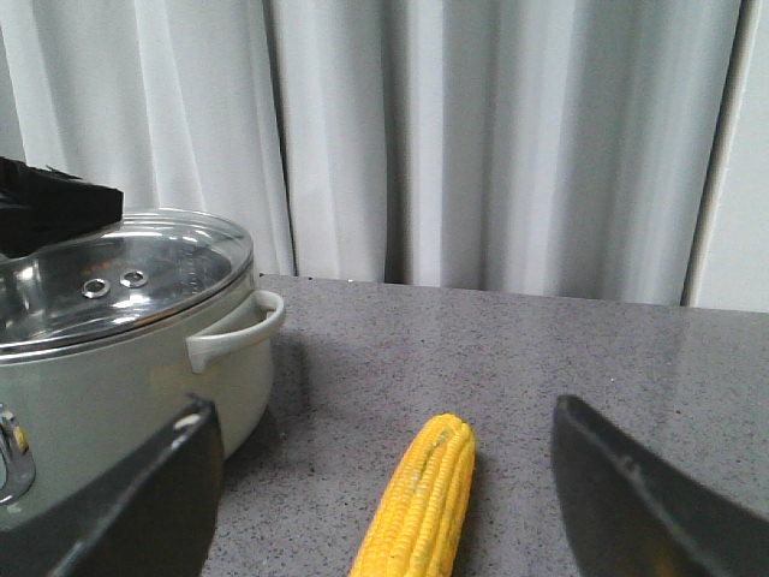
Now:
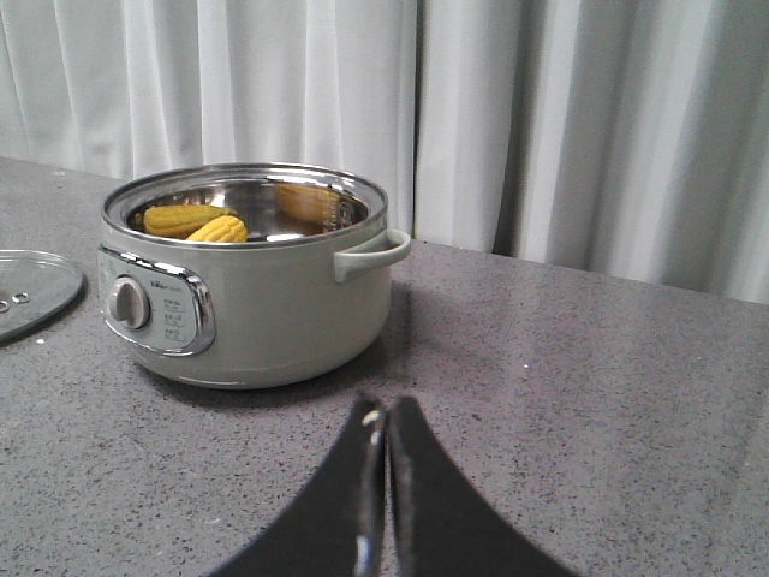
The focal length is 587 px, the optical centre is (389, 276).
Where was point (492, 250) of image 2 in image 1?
[383, 279]
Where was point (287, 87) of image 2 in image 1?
[127, 118]
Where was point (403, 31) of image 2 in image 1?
[253, 48]
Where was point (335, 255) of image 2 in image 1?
[189, 340]
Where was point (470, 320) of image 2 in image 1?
[369, 370]
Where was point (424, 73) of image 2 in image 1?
[284, 93]
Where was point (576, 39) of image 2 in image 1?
[442, 47]
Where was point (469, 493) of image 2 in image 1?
on the gripper
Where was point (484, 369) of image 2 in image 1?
[391, 434]
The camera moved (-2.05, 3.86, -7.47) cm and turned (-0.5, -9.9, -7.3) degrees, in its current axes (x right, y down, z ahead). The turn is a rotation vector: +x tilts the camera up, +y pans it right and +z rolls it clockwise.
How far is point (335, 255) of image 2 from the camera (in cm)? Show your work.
Match in image 1: (189, 340)
Lens distortion: small
Without the rotation = (189, 340) rotated by (0.5, 9.9, 7.3) degrees = (291, 314)
Parallax in y = 314 − 255 = 59 px
Pixels from centre = 314 − 276 = 38 px
Depth = (focal length × move down − pixels from centre × move ahead) ÷ parallax = (587 × 3.86 − 38 × (-7.47)) ÷ 59 = (2265.82 − (-283.86)) ÷ 59 = 2549.68 ÷ 59 = 43.2 cm
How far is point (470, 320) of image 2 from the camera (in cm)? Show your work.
Match in image 1: (369, 370)
Lens distortion: small
Without the rotation = (369, 370) rotated by (0.5, 9.9, 7.3) degrees = (459, 369)
Parallax in y = 369 − 320 = 49 px
Pixels from centre = 369 − 276 = 93 px
Depth = (focal length × move down − pixels from centre × move ahead) ÷ parallax = (587 × 3.86 − 93 × (-7.47)) ÷ 49 = (2265.82 − (-694.71)) ÷ 49 = 2960.53 ÷ 49 = 60.4 cm
